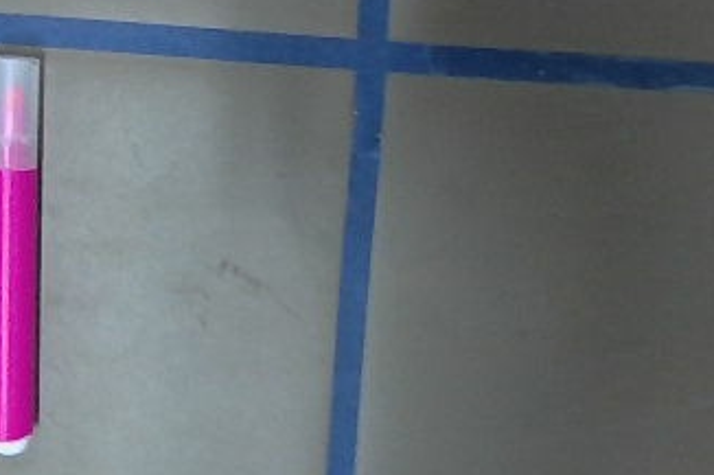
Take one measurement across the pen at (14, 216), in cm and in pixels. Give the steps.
Physical size ≈ 13.4 cm
Edges: (13, 454), (15, 55)
Size in the image = √((15 - 13)² + (454 - 55)²) = 399 px
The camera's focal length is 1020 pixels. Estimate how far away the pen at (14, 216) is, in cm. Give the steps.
Distance = focal length × physical size / size in the image = 1020 × 13.4 / 399 = 34.3 cm
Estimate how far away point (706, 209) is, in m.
0.34
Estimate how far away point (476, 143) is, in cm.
33.3
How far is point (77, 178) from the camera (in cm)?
33.7
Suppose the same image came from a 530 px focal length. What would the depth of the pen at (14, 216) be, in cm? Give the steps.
Distance = focal length × physical size / size in the image = 530 × 13.4 / 399 = 17.8 cm
